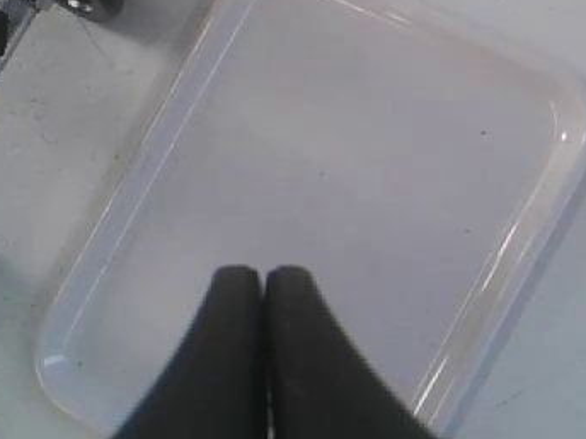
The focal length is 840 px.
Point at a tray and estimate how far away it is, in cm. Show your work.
Position in the image: (385, 126)
Endpoints: (139, 146), (493, 340)
Size in the image = sqrt((493 - 139)^2 + (340 - 146)^2) = 404 px
True size: about 20.6 cm
Distance from the camera = focal length * true size / size in the image = 840 * 20.6 / 404 = 42.8 cm
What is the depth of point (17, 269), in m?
0.456
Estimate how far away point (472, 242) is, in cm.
41.3
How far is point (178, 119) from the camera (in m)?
0.455
